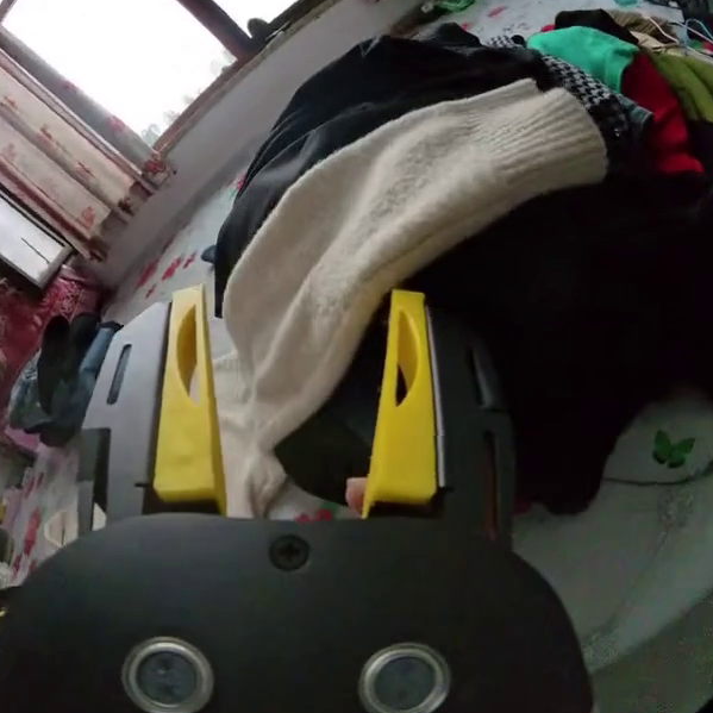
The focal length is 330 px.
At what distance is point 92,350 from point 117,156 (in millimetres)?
1417

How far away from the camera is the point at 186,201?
1.701 m

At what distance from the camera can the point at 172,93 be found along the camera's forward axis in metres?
1.394

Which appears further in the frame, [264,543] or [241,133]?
[241,133]

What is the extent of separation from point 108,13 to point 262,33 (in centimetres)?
97.7

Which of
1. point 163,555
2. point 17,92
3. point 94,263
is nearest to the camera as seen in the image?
point 163,555

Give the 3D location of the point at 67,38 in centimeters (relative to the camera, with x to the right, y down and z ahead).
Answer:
(-160.8, -183.4, 84.2)

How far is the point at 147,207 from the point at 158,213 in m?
0.088

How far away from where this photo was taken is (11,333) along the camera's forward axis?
126.0 cm

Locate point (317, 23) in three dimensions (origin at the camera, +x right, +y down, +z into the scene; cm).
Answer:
(-9.8, -169.9, 117.9)

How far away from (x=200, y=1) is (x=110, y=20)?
22.73 inches

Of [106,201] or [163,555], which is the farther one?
[106,201]

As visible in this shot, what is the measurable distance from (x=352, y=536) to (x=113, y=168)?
7.496 ft

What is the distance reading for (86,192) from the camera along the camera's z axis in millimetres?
1471

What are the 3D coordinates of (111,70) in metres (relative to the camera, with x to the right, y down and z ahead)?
(-1.387, -1.677, 1.129)

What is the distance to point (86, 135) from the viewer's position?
4.006 ft

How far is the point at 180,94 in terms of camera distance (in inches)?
55.87

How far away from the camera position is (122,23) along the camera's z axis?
0.943 meters

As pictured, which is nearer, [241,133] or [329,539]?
[329,539]

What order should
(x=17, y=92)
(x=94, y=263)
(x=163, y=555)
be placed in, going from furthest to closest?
(x=94, y=263) → (x=17, y=92) → (x=163, y=555)

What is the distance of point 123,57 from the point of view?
1105 mm

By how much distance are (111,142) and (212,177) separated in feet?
2.246

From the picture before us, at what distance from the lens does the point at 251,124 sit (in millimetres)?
1509
